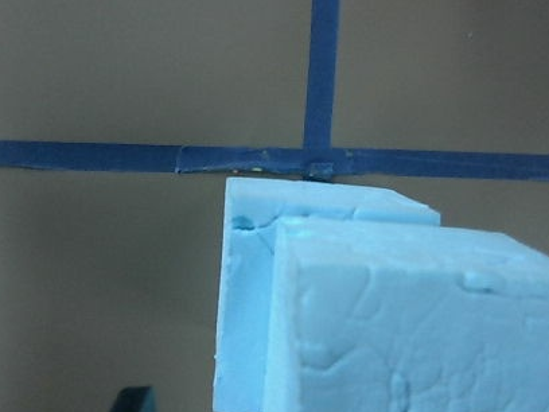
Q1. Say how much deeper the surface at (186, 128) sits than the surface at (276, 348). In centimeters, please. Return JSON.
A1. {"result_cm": 8.7}

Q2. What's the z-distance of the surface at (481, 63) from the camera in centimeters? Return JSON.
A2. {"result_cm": 23.0}

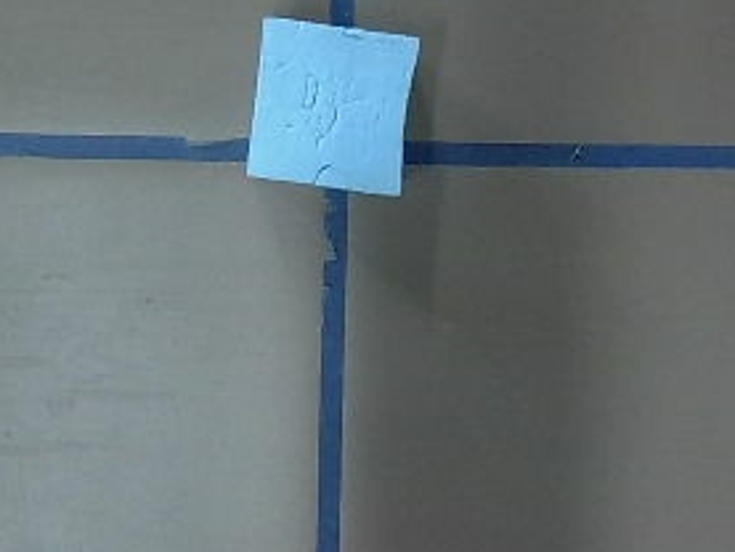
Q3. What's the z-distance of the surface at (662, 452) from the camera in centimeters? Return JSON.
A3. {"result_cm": 54.4}

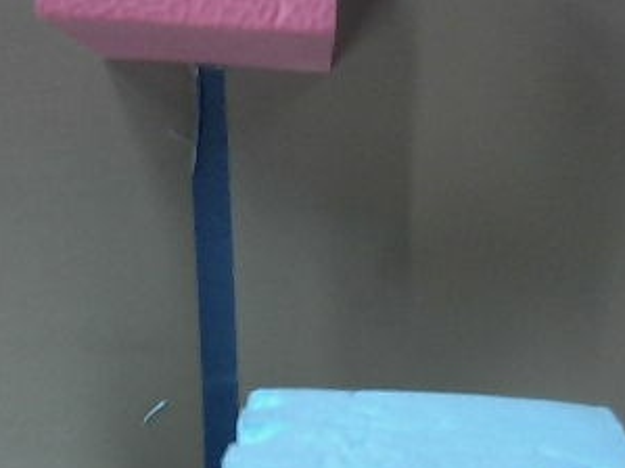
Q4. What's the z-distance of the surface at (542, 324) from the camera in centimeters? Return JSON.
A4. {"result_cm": 26.2}

